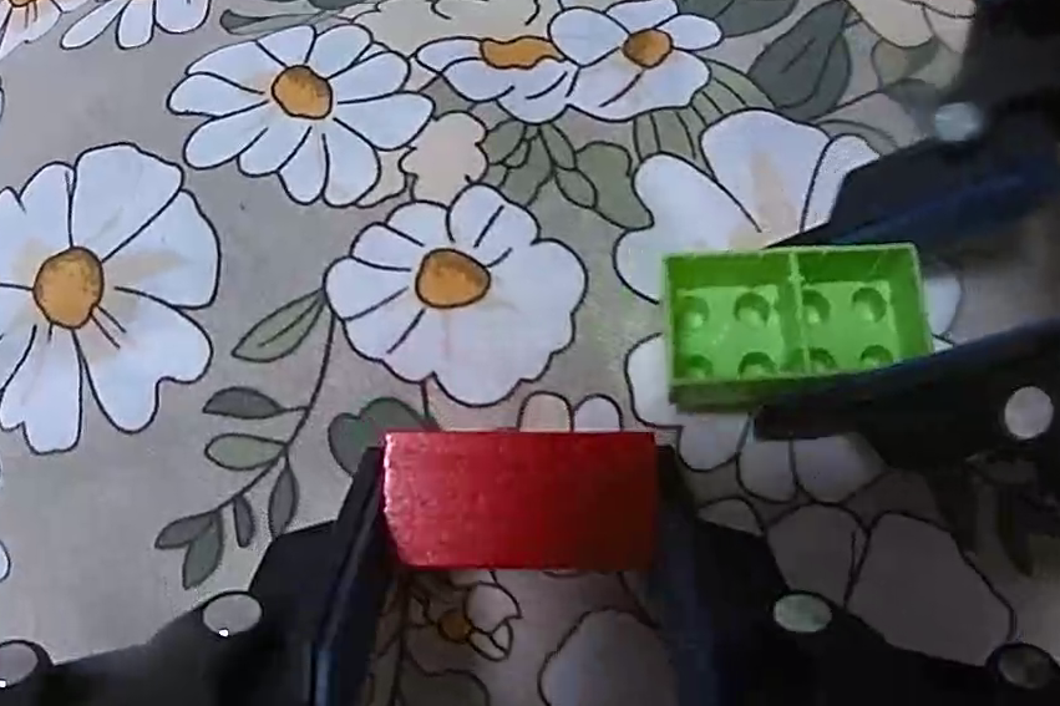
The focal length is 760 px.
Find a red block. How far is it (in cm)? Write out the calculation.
Position in the image: (520, 496)
Edge pixels: (380, 501), (660, 501)
Apparent span = 660 − 380 = 280 px
Physical span ≈ 4.0 cm
Depth = focal length × physical span / apparent span = 760 × 4.0 / 280 = 10.9 cm
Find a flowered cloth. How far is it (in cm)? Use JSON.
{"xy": [81, 105], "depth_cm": 15.4}
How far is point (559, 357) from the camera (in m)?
0.13
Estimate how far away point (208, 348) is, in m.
0.13
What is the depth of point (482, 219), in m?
0.14
